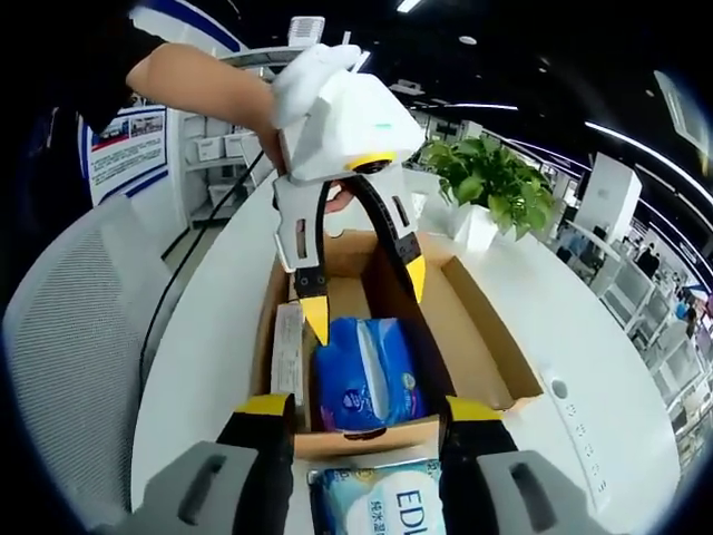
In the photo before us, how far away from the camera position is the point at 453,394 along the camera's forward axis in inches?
6.51

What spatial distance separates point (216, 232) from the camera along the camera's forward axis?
2.01 m

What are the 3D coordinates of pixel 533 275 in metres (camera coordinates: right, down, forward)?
(0.475, -0.034, 0.551)

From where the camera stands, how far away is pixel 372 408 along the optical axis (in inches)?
6.78

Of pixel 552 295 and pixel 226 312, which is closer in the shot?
pixel 226 312

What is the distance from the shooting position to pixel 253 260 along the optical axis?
0.41m

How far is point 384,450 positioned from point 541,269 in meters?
0.73

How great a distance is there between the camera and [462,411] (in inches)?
3.31

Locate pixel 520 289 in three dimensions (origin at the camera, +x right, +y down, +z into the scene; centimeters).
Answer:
(37.0, 0.3, 47.9)

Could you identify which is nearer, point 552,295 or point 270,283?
point 270,283

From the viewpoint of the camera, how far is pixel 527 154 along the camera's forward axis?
4290 mm

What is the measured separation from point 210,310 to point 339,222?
0.39m

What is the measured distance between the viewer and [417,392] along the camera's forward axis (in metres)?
0.20

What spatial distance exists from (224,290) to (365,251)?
0.24 meters

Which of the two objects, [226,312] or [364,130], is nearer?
[364,130]

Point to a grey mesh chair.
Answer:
[78,334]

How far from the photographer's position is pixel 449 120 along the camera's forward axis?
15.759 feet

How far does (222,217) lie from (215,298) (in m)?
2.26
